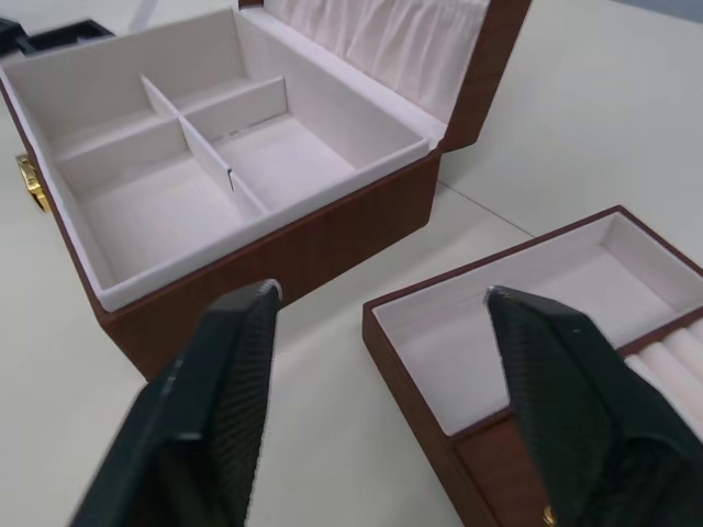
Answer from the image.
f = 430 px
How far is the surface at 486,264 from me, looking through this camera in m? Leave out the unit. 0.20
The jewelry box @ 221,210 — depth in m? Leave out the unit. 0.26
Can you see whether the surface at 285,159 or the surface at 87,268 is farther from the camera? surface at 285,159
